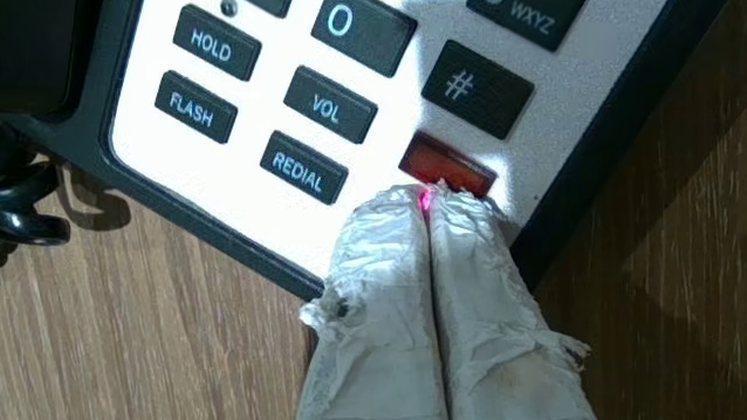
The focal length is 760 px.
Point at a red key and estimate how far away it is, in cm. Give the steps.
Location: (447, 163)
Edges: (407, 149), (488, 190)
Span in the image = √((488 − 407)² + (190 − 149)²) = 91 px
Physical span ≈ 1.4 cm
Distance from the camera = focal length × physical span / span in the image = 760 × 1.4 / 91 = 11.7 cm
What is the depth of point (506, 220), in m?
0.12
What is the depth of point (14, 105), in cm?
13.1
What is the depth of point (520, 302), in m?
0.09
